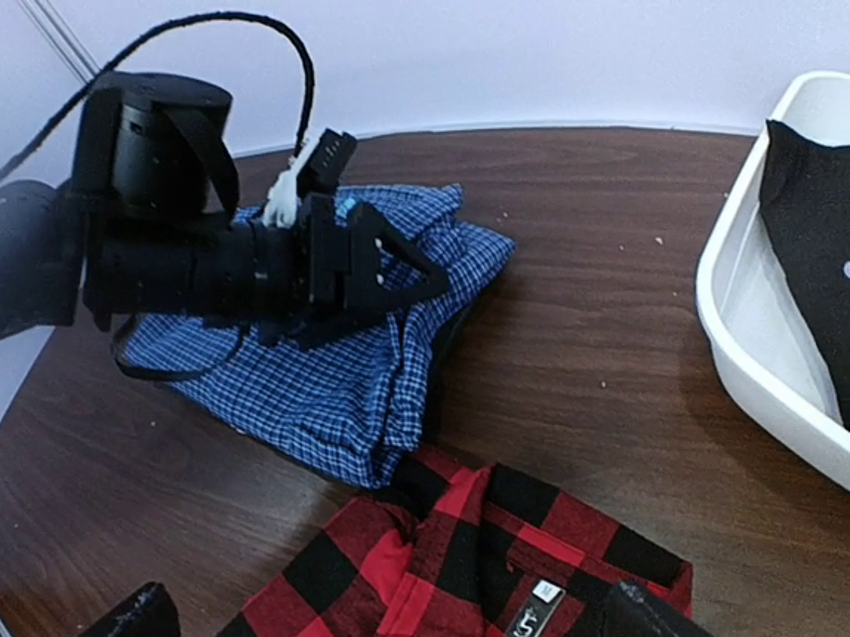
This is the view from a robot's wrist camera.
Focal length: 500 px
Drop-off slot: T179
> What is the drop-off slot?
The drop-off slot is T179.
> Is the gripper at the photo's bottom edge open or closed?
Open, fingers apart
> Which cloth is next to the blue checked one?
The red and black checked cloth is next to the blue checked one.
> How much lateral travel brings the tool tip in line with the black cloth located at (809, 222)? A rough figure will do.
Best guess: 288 millimeters to the right.
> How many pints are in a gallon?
Eight pints
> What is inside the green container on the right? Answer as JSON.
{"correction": "the container is white, not green", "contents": "black cloth"}
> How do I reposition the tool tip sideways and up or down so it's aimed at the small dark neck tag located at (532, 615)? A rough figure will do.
Roughly 73 millimeters to the right and 123 millimeters down.
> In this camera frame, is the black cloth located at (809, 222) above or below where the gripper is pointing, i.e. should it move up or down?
Nudge it up.
